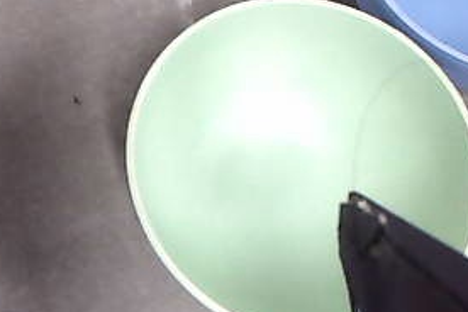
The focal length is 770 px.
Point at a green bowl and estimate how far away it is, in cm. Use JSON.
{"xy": [285, 102], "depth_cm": 39.5}
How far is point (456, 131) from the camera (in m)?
0.336
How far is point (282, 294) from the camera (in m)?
0.336
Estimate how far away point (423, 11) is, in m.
0.435
